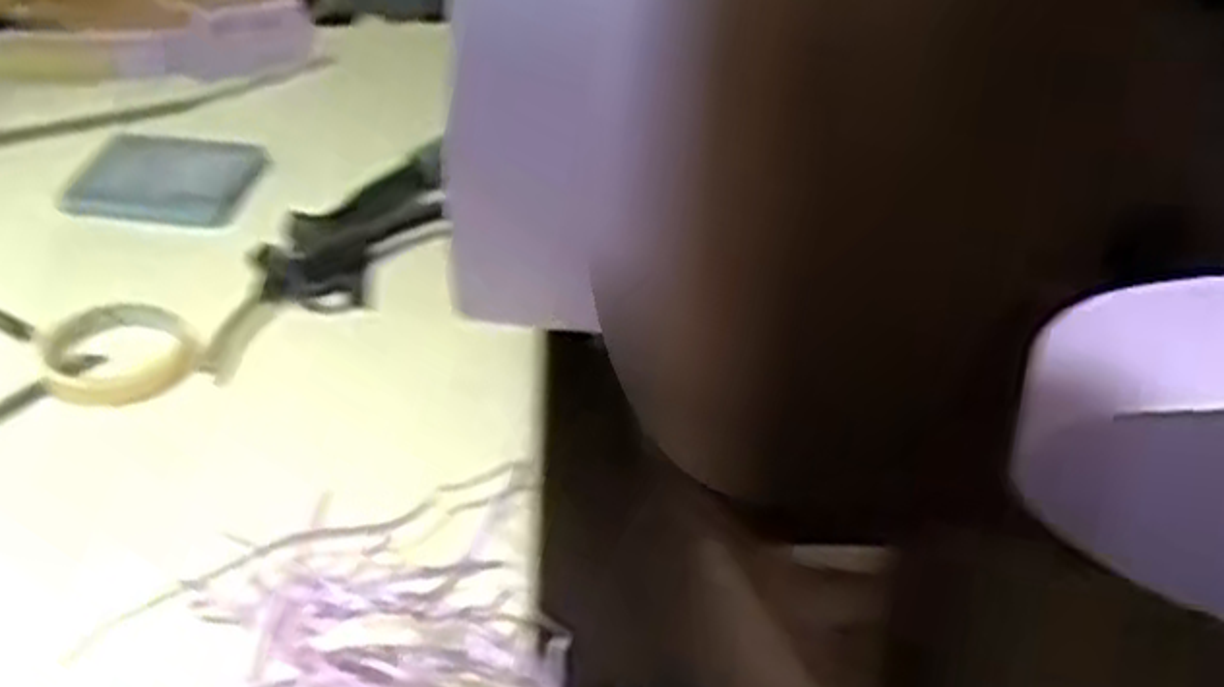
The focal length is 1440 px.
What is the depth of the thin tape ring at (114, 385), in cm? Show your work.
Endpoints: (43, 370), (201, 344)
Real span: about 10.0 cm
Apparent span = sqrt((201 - 43)^2 + (370 - 344)^2) = 160 px
Distance = focal length * real span / apparent span = 1440 * 10.0 / 160 = 90.0 cm
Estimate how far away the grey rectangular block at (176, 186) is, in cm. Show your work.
Endpoints: (74, 174), (250, 187)
Real span: about 12.9 cm
Apparent span = sqrt((250 - 74)^2 + (187 - 174)^2) = 176 px
Distance = focal length * real span / apparent span = 1440 * 12.9 / 176 = 105.5 cm
